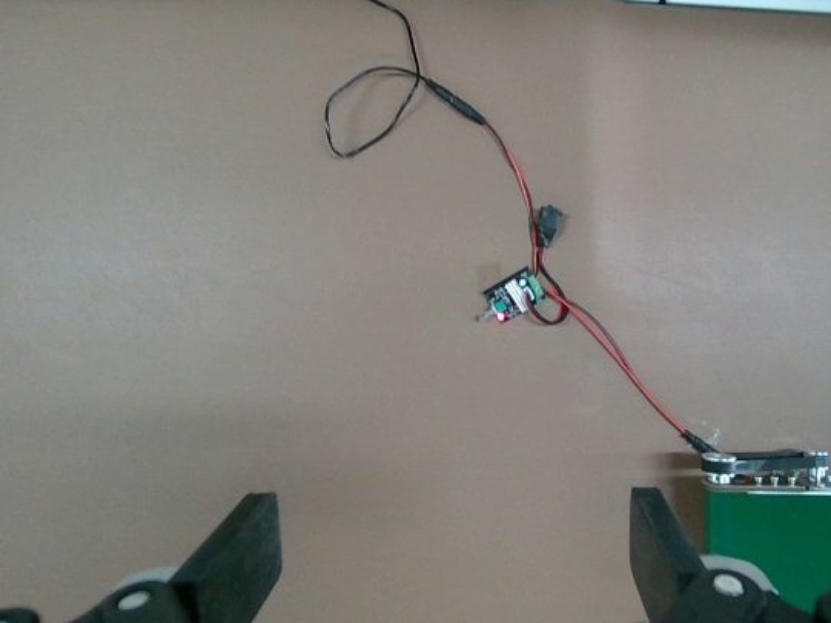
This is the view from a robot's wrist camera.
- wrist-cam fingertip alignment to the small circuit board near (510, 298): 2.3cm to the right / 0.9cm up
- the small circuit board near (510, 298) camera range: 55.6cm
